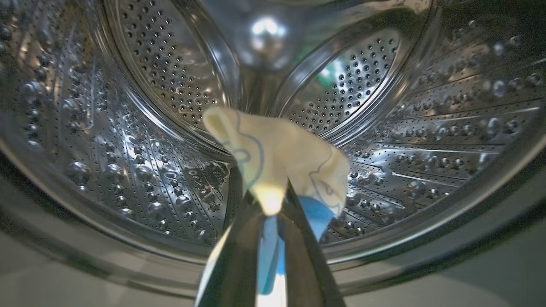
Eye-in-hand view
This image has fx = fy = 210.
From this vantage point, how far off is the spot at 83,250? A rough figure will do. That's 138 mm.
From this vantage point, how far off is the spot at 80,288? A rough figure will do. That's 123 mm.
From this vantage point, how far off is the spot at 432,292? A rough figure will do. That's 127 mm.
From this vantage point, how far off is the spot at 495,194? A rough figure will do. That's 124 mm.
From this vantage point, how far off is the spot at 489,241? A rough figure will do. That's 116 mm.
